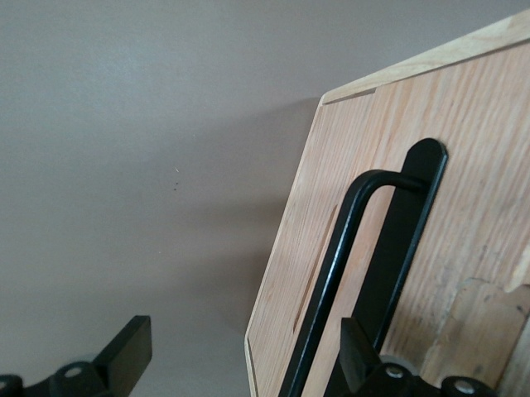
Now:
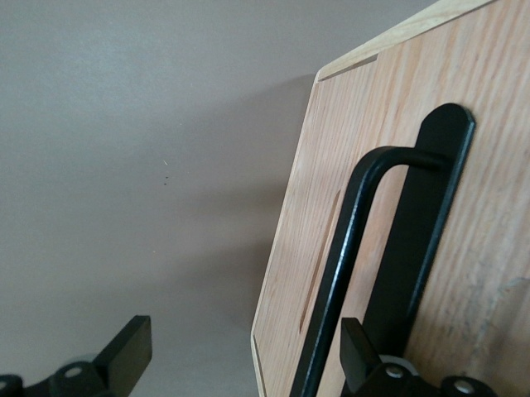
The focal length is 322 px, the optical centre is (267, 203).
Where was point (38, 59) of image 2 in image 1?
[69, 69]
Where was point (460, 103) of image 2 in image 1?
[438, 139]
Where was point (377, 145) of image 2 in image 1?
[371, 167]
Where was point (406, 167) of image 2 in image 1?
[393, 188]
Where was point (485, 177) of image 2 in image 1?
[452, 199]
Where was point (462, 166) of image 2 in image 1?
[436, 189]
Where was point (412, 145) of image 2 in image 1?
[399, 170]
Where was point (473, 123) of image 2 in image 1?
[446, 156]
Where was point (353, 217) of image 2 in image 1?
[345, 228]
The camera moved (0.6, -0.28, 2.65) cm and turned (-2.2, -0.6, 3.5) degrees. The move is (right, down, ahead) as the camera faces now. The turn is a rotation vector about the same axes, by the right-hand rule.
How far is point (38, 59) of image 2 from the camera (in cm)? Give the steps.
Same point in image 1: (69, 69)
Lens distortion: small
Without the rotation = (69, 69) rotated by (2.2, 0.6, -3.5) degrees = (62, 68)
Shift in x = 62 - 38 = 24 px
Pixels from centre = 62 - 267 = -205 px
Depth = (focal length · move right - pixels from centre · move ahead) / shift = (322 · 0.6 - (-205) · 2.65) / 24 = (193.2 - (-543.25)) / 24 = 736.45 / 24 = 30.7 cm
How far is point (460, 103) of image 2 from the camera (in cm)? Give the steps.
Same point in image 1: (438, 139)
Lens distortion: small
Without the rotation = (438, 139) rotated by (2.2, 0.6, -3.5) degrees = (439, 115)
Shift in x = 439 - 460 = -21 px
Pixels from centre = 439 - 267 = 172 px
Depth = (focal length · move right - pixels from centre · move ahead) / shift = (322 · 0.6 - 172 · 2.65) / (-21) = (193.2 - 455.8) / (-21) = -262.6 / (-21) = 12.5 cm
